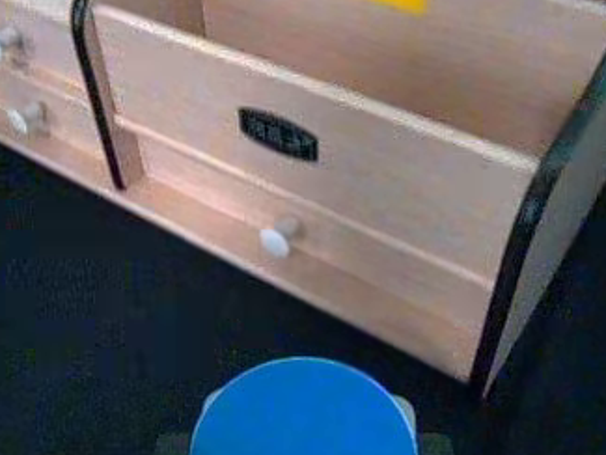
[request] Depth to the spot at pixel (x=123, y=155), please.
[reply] Roughly 0.292 m.
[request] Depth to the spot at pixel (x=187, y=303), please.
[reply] Roughly 0.274 m.
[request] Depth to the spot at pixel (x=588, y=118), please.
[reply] Roughly 0.187 m.
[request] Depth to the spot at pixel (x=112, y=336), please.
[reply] Roughly 0.264 m.
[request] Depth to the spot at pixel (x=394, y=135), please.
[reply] Roughly 0.207 m.
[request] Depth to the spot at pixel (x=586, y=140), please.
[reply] Roughly 0.194 m.
